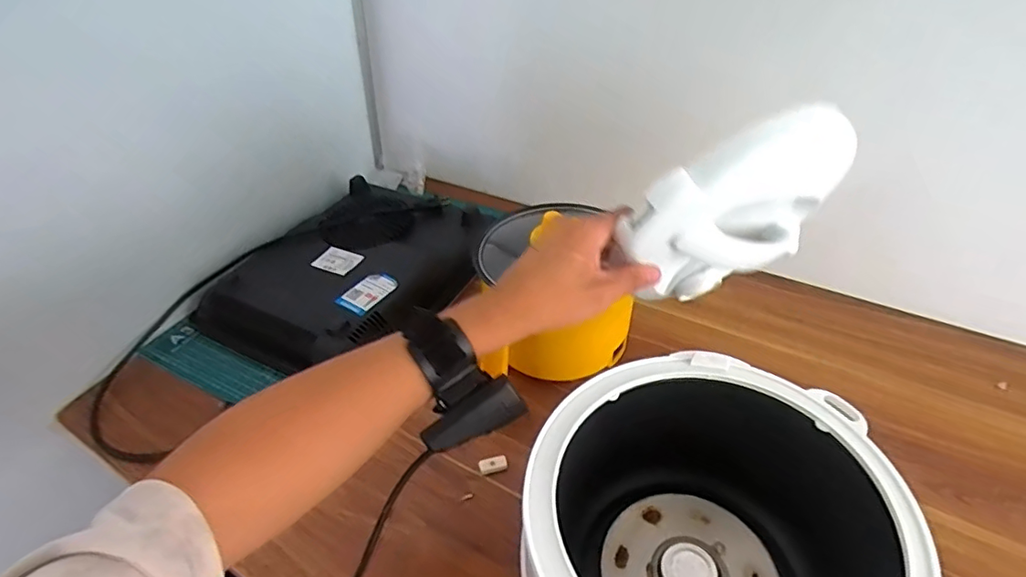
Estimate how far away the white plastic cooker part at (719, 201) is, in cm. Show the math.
Edges: (613, 260), (854, 130)
True span ≈ 20.8 cm
Span in pixels = √((854 − 613)² + (260 − 130)²) = 274 px
Focal length ≈ 550 px
Distance = focal length × true span / span in pixels = 550 × 20.8 / 274 = 41.8 cm
